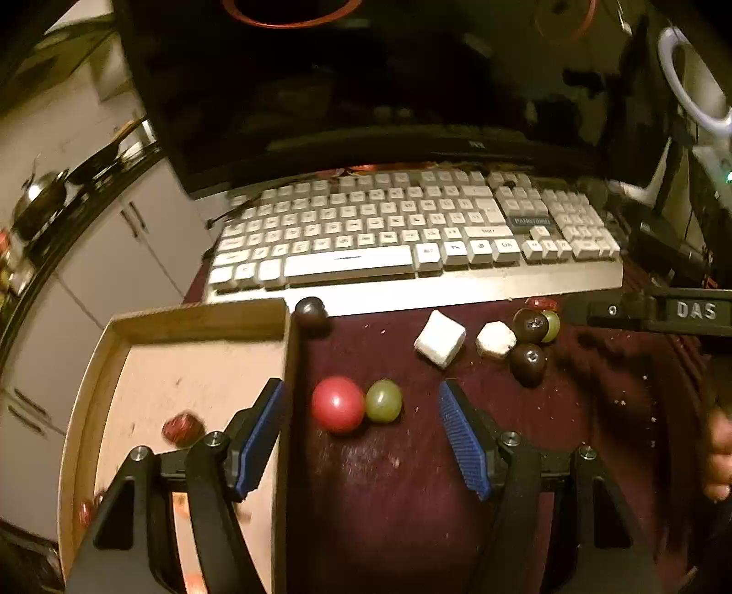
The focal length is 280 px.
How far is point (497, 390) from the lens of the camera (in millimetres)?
163

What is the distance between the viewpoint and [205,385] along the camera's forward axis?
7.13 inches

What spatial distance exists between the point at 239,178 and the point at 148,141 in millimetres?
1538

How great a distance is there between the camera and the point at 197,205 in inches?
44.33

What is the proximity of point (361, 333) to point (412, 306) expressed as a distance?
45 millimetres

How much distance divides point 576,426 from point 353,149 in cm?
31.9

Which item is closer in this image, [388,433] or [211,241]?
[388,433]

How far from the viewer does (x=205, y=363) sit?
0.638ft

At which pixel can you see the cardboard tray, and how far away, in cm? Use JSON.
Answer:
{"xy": [197, 320], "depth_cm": 19.4}

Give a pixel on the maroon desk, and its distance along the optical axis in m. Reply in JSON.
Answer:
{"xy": [412, 503], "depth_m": 0.126}

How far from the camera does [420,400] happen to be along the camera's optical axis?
0.166 metres

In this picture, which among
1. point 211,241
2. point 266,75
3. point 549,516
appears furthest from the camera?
point 211,241

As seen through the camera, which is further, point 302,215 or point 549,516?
point 302,215

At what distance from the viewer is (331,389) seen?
148mm

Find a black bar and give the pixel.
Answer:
(696,311)

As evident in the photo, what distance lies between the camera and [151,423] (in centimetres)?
16.0

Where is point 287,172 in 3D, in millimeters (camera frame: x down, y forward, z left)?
(-154, 286, 85)

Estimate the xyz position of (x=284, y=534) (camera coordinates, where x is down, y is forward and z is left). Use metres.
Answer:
(0.115, 0.106, 0.040)

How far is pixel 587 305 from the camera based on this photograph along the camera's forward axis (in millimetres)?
130

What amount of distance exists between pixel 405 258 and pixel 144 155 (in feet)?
4.409
